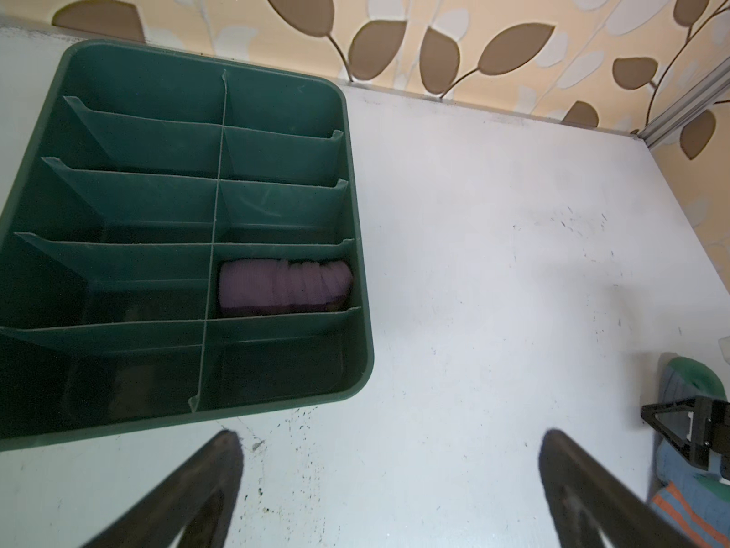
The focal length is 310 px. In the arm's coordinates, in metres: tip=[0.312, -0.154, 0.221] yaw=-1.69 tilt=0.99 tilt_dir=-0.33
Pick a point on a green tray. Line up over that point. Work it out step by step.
Green tray: pixel (364, 341)
Where the gripper would land: (316, 449)
Offset right in the picture: about 0.021 m
Offset up in the picture: about 0.069 m
Picture right, in the arm's axes = (cos(yaw), sin(yaw)) = (cos(-1.69), sin(-1.69)) = (-0.119, -0.993)
Picture up, in the arm's axes = (-sin(yaw), cos(yaw)) = (0.993, -0.119)
Move = offset right * picture right + offset up * picture up = 0.021 * (-0.119, -0.993) + 0.069 * (0.993, -0.119) = (0.066, -0.029) m
Goal = tip + move = (0.312, -0.154) + (0.066, -0.029) = (0.378, -0.183) m
Distance to move = sqrt(0.066^2 + (-0.029)^2) = 0.072 m
Lined up to begin with (within 0.02 m)? 0.072 >= 0.02, so no
